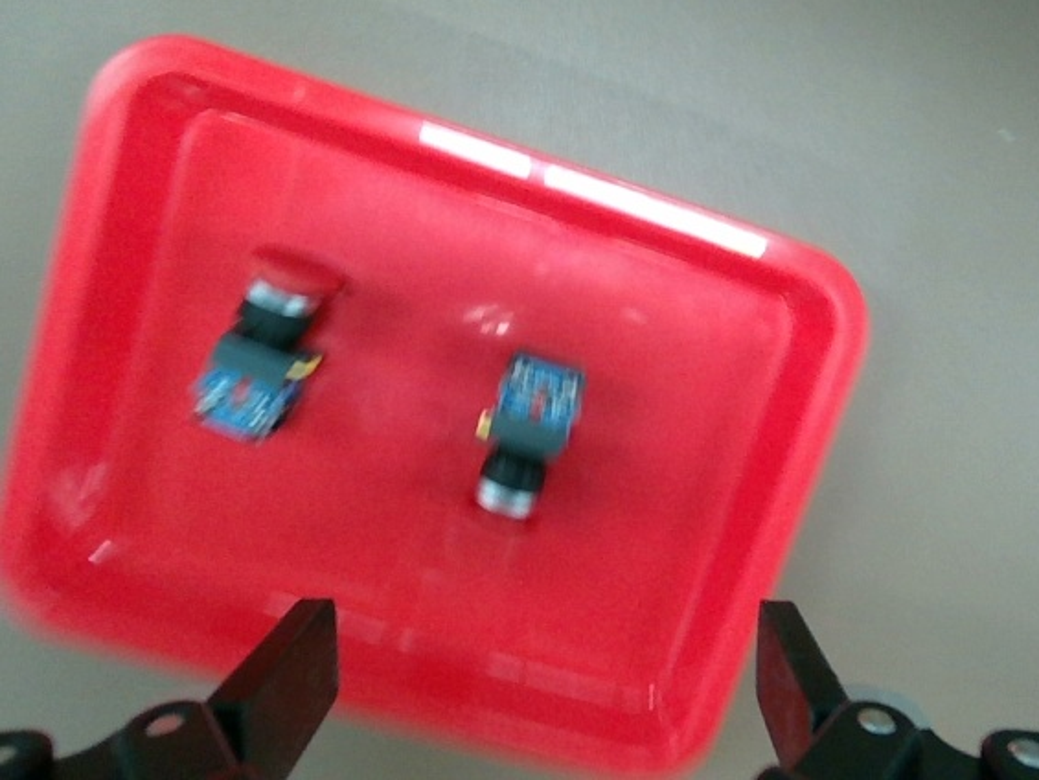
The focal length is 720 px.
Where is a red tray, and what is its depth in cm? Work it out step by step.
Position in the image: (699, 357)
Opposite edges: (42, 308), (785, 556)
Size in pixels = √((785 − 42)² + (556 − 308)²) = 783 px
True size ≈ 33.2 cm
Depth = focal length × true size / size in pixels = 720 × 33.2 / 783 = 30.5 cm
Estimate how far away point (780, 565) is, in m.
0.351
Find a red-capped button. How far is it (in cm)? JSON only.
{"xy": [267, 357], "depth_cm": 29.1}
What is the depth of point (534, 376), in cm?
30.1
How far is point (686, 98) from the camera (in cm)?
31.3
